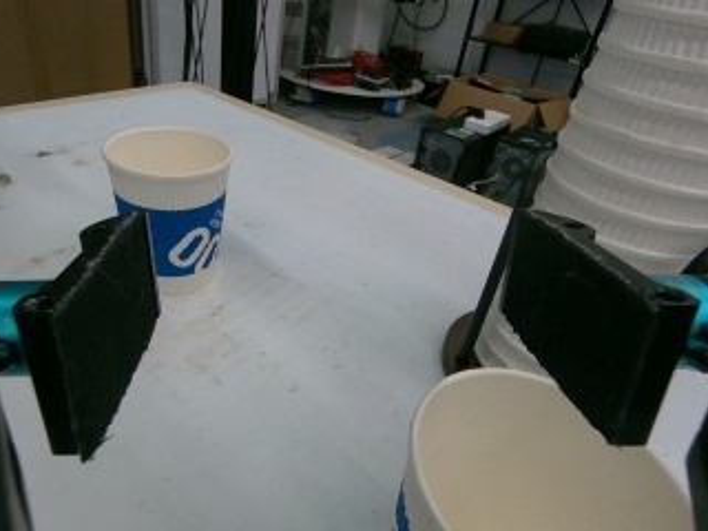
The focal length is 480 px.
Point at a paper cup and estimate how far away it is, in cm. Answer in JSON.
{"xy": [167, 160], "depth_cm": 32.5}
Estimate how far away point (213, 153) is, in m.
0.317
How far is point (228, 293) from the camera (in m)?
0.329
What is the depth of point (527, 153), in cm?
163.7
